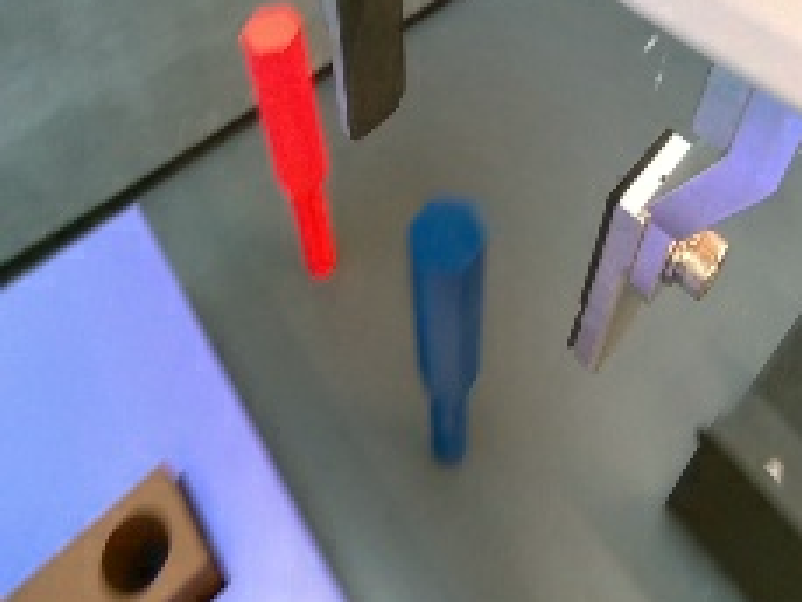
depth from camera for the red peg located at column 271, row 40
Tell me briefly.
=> Approximately 7.8 in.
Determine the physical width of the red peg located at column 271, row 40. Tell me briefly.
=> Looks like 0.8 in.
